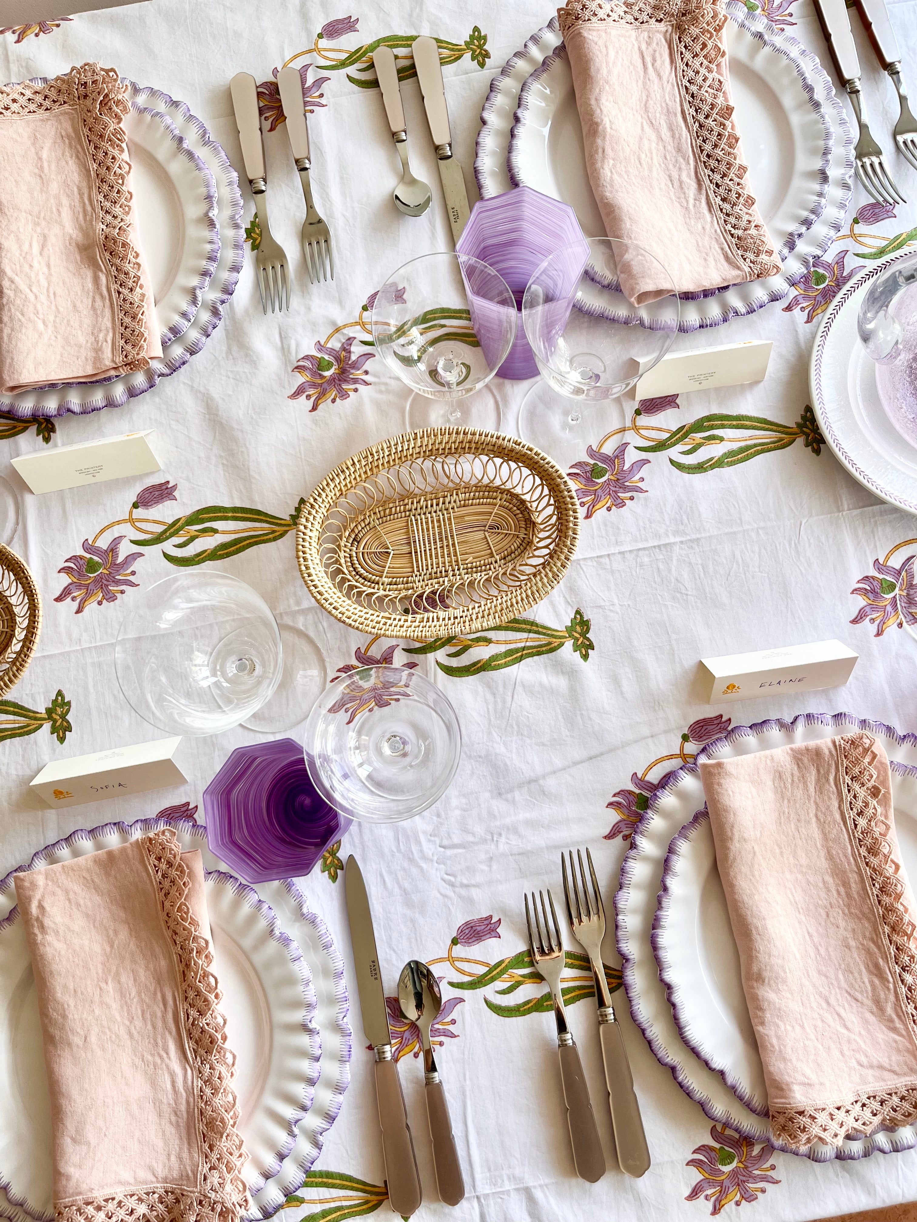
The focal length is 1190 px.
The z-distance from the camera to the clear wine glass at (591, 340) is 79.6 cm.
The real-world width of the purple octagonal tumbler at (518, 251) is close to 8.6 cm.
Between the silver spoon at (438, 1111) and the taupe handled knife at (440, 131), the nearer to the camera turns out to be the silver spoon.
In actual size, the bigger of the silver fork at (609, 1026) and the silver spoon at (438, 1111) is the silver fork.
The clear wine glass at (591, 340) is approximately 9.5 cm in width.
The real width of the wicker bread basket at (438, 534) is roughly 18.7 cm.
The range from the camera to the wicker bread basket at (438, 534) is 78.5 cm.
